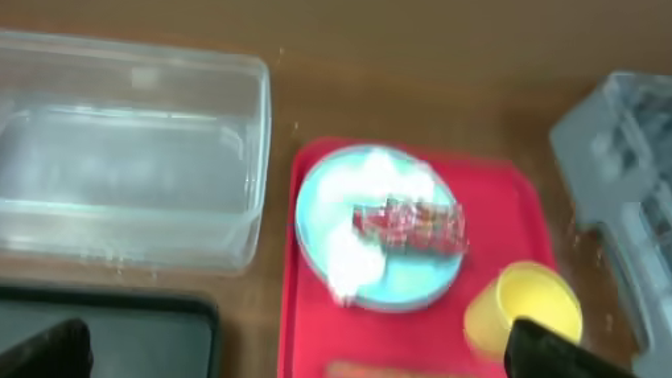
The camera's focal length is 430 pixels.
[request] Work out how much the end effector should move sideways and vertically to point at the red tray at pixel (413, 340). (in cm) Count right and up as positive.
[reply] +11.0, -24.5
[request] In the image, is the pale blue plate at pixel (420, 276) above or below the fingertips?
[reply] above
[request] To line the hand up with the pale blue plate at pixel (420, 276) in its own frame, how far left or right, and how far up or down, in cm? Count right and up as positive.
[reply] +12.3, -20.6
